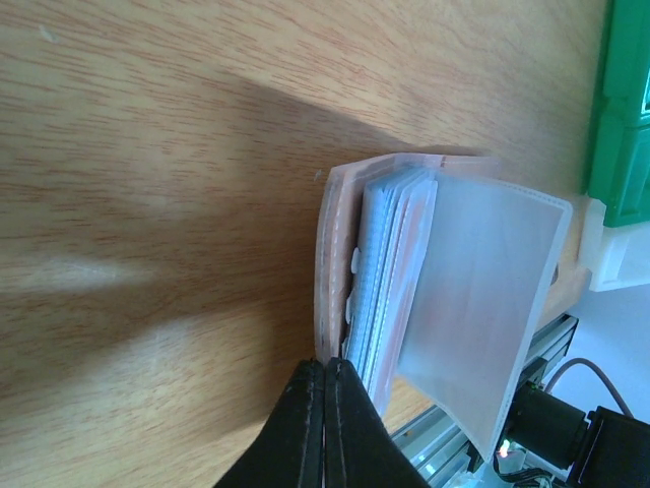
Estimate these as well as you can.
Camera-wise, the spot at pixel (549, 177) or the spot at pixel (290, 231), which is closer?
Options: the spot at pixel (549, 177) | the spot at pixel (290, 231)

the spot at pixel (290, 231)

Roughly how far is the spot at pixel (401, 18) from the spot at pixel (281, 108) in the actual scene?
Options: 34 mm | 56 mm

56 mm

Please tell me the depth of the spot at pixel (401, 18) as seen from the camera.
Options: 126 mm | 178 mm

126 mm

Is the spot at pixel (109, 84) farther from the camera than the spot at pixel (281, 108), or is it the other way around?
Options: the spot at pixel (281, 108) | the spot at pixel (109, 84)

the spot at pixel (281, 108)

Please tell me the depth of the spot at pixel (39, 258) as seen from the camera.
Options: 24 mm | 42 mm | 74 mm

74 mm

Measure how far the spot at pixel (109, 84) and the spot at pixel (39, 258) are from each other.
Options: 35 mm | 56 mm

35 mm

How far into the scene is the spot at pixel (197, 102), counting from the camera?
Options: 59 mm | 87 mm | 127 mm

87 mm

